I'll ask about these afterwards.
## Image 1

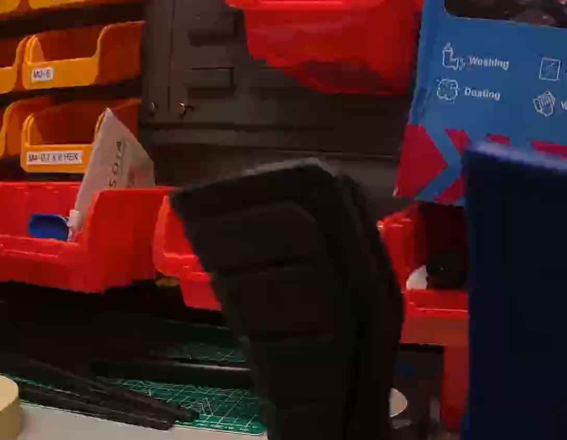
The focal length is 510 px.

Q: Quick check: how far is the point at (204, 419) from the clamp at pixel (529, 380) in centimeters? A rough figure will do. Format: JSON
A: {"estimate_cm": 32}
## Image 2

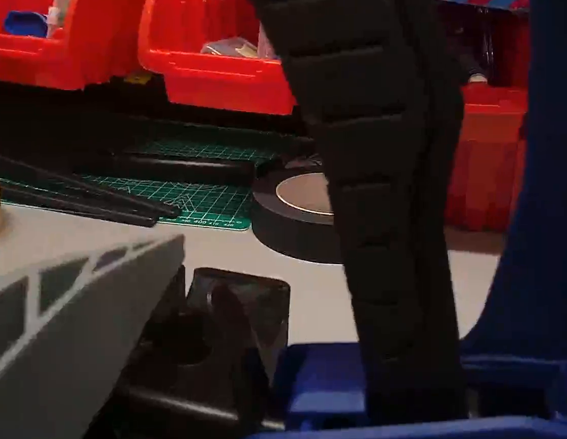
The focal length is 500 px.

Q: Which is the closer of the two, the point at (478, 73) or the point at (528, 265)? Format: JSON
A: {"estimate": "point at (528, 265)"}
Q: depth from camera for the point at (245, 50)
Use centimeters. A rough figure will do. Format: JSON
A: {"estimate_cm": 37}
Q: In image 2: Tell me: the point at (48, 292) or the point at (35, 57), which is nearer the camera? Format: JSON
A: {"estimate": "point at (48, 292)"}
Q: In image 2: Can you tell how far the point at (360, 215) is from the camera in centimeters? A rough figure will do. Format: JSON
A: {"estimate_cm": 8}
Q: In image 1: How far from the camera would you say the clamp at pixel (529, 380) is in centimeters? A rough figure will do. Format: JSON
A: {"estimate_cm": 6}
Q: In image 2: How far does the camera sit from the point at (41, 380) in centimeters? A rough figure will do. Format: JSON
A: {"estimate_cm": 8}
